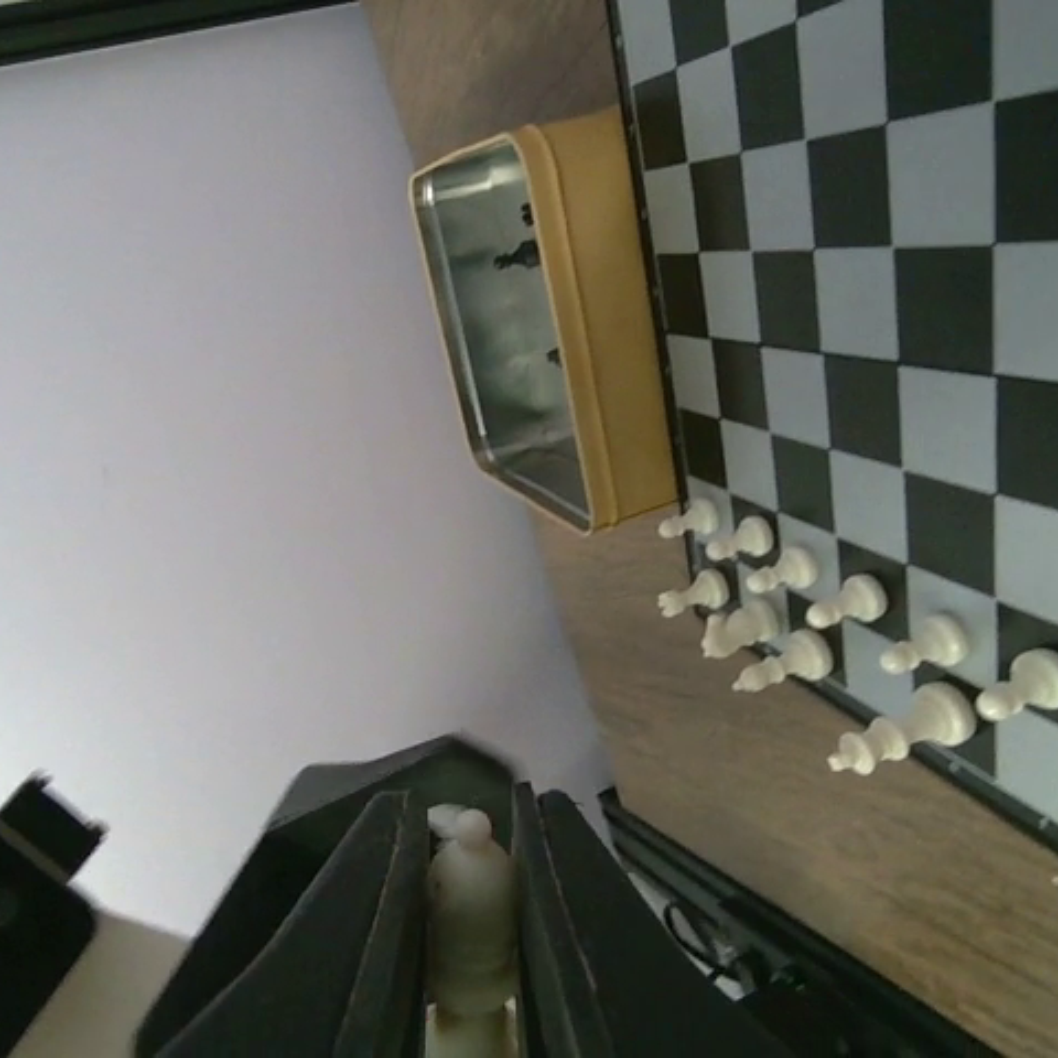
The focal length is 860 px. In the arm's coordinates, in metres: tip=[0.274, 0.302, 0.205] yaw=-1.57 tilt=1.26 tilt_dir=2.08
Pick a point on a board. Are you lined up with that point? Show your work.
Board: at (904, 197)
Going straight down, the gripper lands: right of the picture
Error right in the picture ≈ -0.126 m
Error up in the picture ≈ -0.030 m
Picture right, in the arm's axes = (cos(yaw), sin(yaw)) = (cos(-1.57), sin(-1.57)) = (0.001, -1.000)
Picture up, in the arm's axes = (-sin(yaw), cos(yaw)) = (1.000, 0.001)
Move = error right · picture right + error up · picture up = -0.126 · (0.001, -1.000) + (-0.030) · (1.000, 0.001) = (-0.030, 0.126) m
New position = tip + move = (0.274, 0.302) + (-0.030, 0.126) = (0.244, 0.428) m
Distance to move = √((-0.030)² + 0.126²) = 0.130 m
Lined up (within 0.02 m)? 0.130 ≥ 0.02, so no
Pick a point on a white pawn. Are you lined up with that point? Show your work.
White pawn: at (1041, 682)
Going straight down, the gripper lands: right of the picture
Error right in the picture ≈ -0.018 m
Error up in the picture ≈ -0.107 m
Picture right, in the arm's axes = (cos(yaw), sin(yaw)) = (cos(-1.57), sin(-1.57)) = (0.001, -1.000)
Picture up, in the arm's axes = (-sin(yaw), cos(yaw)) = (1.000, 0.001)
Move = error right · picture right + error up · picture up = -0.018 · (0.001, -1.000) + (-0.107) · (1.000, 0.001) = (-0.107, 0.018) m
New position = tip + move = (0.274, 0.302) + (-0.107, 0.018) = (0.167, 0.320) m
Distance to move = √((-0.107)² + 0.018²) = 0.109 m
Lined up (within 0.02 m)? 0.109 ≥ 0.02, so no
